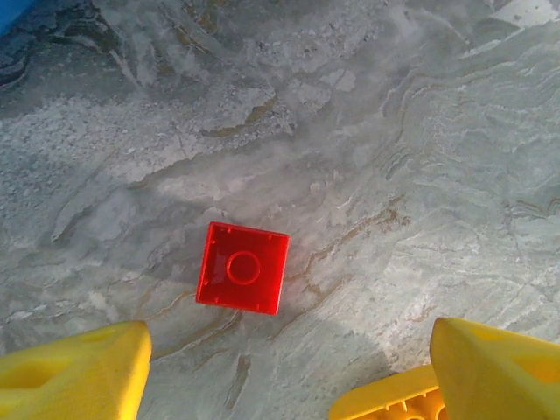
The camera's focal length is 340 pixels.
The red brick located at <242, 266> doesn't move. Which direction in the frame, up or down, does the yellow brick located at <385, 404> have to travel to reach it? Up
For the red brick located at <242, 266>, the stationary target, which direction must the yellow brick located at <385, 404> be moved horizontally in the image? Left
